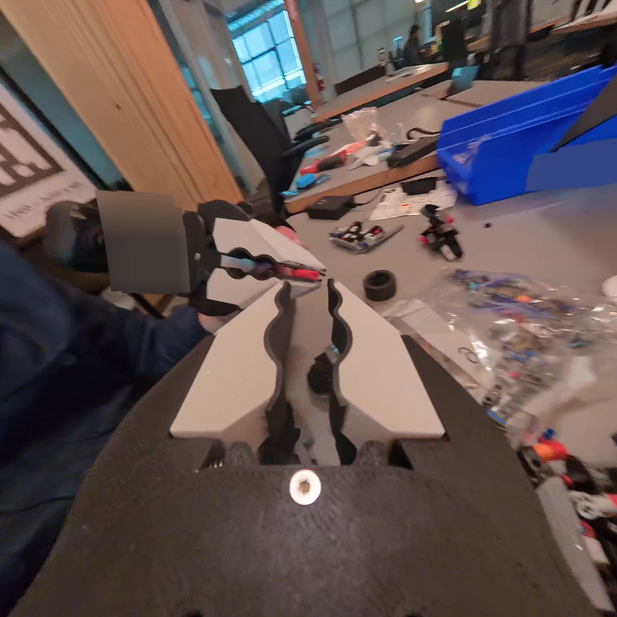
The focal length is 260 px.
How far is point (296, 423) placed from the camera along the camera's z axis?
25.7 centimetres

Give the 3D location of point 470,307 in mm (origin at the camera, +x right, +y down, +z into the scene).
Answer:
(183, -2, 292)

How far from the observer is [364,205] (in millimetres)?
603

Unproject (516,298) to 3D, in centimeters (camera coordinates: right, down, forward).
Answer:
(22.0, -1.0, 27.3)

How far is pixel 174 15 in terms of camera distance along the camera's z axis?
3.01 metres

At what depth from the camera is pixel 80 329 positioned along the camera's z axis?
30.7 cm

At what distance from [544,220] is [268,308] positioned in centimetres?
44.2

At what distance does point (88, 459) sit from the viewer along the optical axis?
266mm

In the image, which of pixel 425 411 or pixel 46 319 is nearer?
pixel 425 411

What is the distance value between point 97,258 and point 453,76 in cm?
162.3

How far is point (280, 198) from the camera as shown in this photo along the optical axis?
4.225 feet

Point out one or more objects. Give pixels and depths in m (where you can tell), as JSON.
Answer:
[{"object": "blue bin", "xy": [520, 156]}, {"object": "red pin", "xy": [305, 274], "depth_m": 0.153}, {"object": "printed sheet", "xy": [410, 203], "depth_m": 0.530}, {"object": "black tyre", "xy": [380, 285], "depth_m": 0.343}]

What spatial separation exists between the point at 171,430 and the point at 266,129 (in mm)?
1767

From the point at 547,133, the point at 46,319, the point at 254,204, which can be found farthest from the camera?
the point at 254,204

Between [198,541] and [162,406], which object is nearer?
[198,541]

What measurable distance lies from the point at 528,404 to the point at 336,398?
0.716 feet

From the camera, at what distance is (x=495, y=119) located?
50.6 cm

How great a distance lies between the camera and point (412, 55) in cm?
355.7
